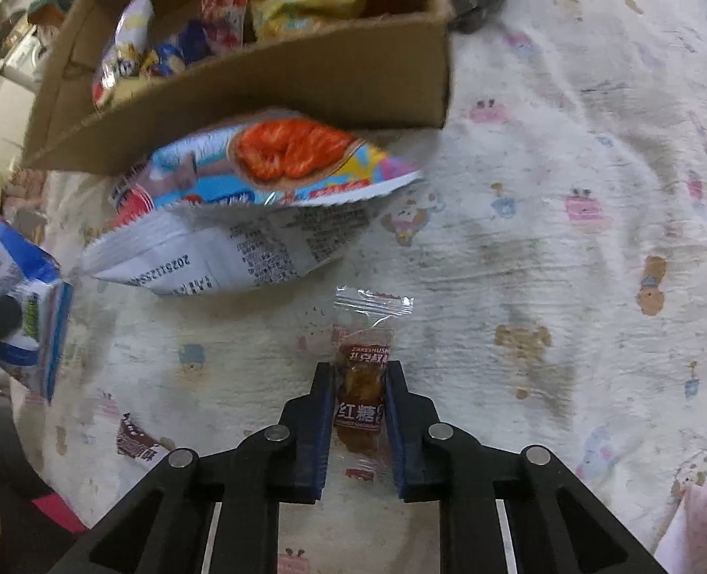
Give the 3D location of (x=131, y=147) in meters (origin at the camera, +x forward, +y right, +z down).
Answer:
(0.148, -0.136, -0.085)

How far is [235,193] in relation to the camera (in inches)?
3.46

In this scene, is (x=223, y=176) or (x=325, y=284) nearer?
(x=223, y=176)

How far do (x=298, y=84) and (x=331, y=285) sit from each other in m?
0.086

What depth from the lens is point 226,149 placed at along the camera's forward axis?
8.6cm

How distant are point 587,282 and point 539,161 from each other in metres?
0.061

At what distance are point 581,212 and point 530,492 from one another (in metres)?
0.117

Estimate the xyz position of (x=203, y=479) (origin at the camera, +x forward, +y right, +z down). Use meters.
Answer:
(0.062, -0.037, 0.047)

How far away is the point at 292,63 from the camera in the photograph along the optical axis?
86 mm

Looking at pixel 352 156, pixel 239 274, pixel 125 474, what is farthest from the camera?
pixel 125 474

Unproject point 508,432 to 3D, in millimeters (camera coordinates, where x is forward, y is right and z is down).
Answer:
(108, 62, 58)

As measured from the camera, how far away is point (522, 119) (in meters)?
0.133

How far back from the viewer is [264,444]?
0.072 metres

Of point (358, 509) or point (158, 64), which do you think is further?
point (158, 64)

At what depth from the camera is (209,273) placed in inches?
3.93

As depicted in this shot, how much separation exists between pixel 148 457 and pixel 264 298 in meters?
0.126

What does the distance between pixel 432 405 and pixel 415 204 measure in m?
0.088

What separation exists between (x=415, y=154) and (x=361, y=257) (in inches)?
2.27

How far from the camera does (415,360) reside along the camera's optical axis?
0.125 m

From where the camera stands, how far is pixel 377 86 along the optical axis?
0.105 m

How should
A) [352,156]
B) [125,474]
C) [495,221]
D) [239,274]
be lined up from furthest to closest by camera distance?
[125,474], [495,221], [239,274], [352,156]

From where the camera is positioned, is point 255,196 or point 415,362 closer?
point 255,196

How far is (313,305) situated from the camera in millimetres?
143
